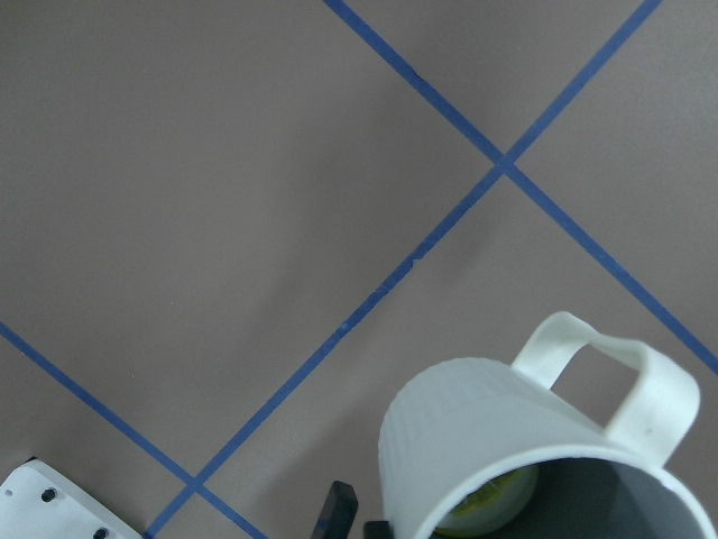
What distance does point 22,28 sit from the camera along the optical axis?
407mm

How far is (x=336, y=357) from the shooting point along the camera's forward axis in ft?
1.47

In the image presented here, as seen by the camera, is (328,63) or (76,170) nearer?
(328,63)

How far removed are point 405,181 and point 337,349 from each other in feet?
0.50

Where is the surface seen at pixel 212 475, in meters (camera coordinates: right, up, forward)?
(-0.135, -0.187, 0.480)

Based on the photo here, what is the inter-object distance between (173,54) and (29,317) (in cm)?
25.9

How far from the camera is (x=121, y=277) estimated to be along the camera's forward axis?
445 mm

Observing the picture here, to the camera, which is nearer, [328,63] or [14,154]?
[328,63]

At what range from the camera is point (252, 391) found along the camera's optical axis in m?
0.46

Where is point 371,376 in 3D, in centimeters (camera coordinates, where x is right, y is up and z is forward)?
(1.1, -9.0, 45.0)

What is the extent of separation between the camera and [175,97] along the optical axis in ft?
1.35

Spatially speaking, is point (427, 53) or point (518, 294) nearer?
point (427, 53)

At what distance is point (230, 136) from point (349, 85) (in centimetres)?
10.2

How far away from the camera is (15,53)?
41.1 centimetres

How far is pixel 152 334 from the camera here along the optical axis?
0.45 meters

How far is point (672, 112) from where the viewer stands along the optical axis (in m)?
0.39

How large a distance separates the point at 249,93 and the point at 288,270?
0.468 ft

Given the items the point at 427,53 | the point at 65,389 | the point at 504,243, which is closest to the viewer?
the point at 427,53

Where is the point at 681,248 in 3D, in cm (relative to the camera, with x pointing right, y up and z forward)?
(25.5, 1.9, 41.3)

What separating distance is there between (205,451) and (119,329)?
0.14m

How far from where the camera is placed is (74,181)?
0.43 m

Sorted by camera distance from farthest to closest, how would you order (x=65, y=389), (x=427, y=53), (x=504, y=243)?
(x=65, y=389)
(x=504, y=243)
(x=427, y=53)

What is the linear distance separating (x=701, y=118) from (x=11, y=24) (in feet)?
1.76
